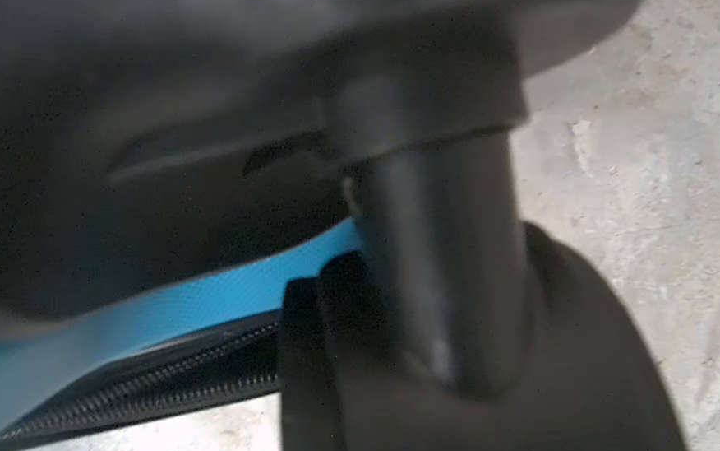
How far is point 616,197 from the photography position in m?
0.257

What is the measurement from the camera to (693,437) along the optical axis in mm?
267

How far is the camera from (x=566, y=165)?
0.255 m

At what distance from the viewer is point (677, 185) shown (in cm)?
25.8

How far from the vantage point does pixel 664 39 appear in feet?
0.833

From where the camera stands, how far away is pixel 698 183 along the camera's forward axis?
25.9 centimetres
